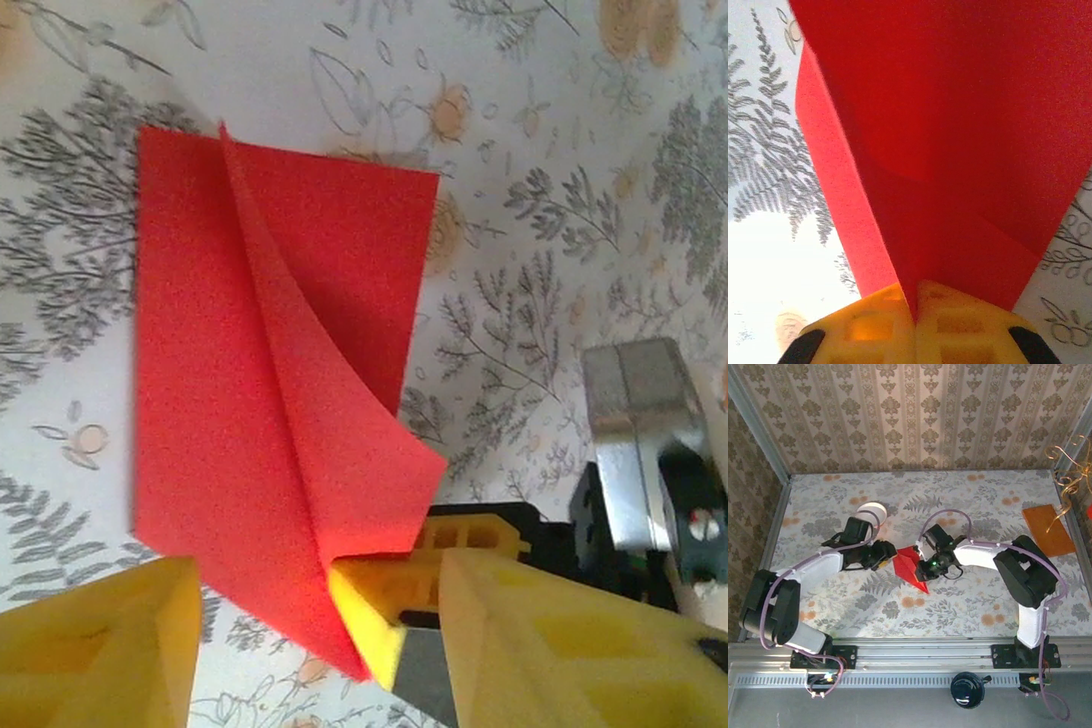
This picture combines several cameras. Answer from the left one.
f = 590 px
Prompt: If the hand keeps moving straight where it points, how far until the fingertips are level with the sheet near <260, 381>? No need to be exact. Spell it out.
Response: Seven centimetres

Prompt: Is the sheet near <260, 381> on the left or right of the gripper as seen in the photo?
Response: Left

